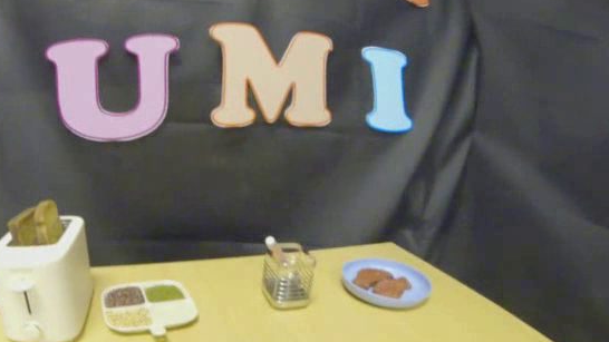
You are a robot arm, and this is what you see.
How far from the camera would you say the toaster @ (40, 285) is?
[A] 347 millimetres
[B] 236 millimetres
[A] 347 millimetres
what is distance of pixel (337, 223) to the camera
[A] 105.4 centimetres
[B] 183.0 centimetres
[A] 105.4 centimetres
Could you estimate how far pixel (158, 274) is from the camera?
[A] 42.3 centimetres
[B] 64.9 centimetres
[B] 64.9 centimetres
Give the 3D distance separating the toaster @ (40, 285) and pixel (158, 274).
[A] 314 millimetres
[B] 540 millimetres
[A] 314 millimetres
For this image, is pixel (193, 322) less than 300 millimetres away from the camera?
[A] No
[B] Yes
[A] No
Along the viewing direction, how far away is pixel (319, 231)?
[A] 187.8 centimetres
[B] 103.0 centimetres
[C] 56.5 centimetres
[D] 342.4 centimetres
[B] 103.0 centimetres
